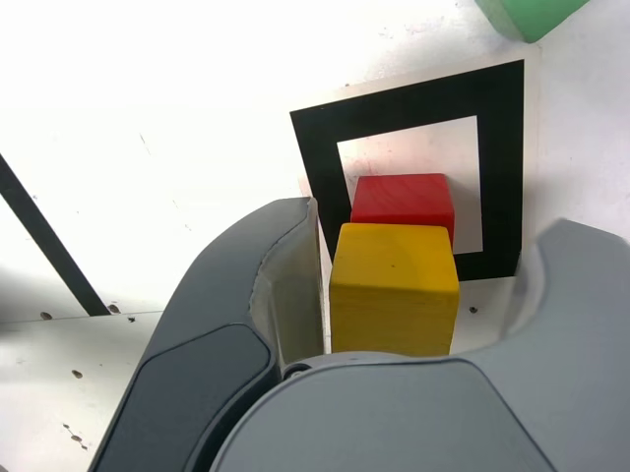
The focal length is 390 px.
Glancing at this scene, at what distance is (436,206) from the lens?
0.153m

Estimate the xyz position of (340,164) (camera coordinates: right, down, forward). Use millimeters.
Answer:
(13, -34, 184)

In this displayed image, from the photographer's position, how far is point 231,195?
8.00 inches

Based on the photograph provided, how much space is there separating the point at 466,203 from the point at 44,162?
227 mm

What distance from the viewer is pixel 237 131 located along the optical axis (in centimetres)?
18.4

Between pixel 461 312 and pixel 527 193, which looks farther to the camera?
pixel 461 312

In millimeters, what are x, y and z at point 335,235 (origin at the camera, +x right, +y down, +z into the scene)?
(12, -1, 206)

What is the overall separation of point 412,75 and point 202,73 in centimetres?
9.3

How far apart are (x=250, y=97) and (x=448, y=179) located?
0.099m

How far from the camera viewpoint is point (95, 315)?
0.910 ft

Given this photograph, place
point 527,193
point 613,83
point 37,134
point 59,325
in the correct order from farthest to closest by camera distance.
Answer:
point 59,325 > point 37,134 > point 527,193 > point 613,83

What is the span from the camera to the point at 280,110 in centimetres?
17.5

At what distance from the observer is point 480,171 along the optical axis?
17.4 centimetres

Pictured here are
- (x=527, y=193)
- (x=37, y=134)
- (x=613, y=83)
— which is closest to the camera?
(x=613, y=83)

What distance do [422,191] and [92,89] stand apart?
0.165 m

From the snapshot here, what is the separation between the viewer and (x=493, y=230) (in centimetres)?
18.8

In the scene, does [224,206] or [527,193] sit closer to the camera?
[527,193]

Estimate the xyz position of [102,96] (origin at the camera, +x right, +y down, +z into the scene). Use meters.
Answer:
(-0.102, -0.068, 0.186)

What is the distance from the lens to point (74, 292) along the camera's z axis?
26.8cm

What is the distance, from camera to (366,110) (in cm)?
16.9

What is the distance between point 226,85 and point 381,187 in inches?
3.30

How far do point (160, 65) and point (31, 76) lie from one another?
2.76 inches
